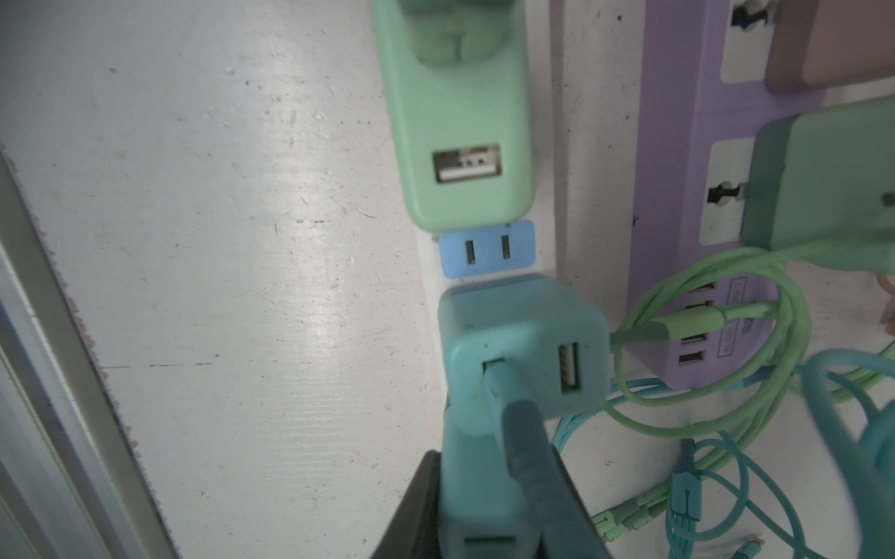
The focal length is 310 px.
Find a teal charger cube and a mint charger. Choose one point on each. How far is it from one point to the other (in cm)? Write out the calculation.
Teal charger cube: pixel (523, 329), depth ≈ 8.3 cm
Mint charger: pixel (460, 121), depth ≈ 6.7 cm
Difference across the image ≈ 4.6 cm
Depth difference = 8.3 - 6.7 = 1.6 cm
Distance = √(difference across the image² + depth difference²) = √(4.6² + 1.6²) = 4.9 cm
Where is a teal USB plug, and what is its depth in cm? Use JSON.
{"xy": [497, 382], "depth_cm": 7.6}
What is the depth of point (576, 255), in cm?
14.6
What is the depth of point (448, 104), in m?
0.07
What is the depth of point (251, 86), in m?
0.11
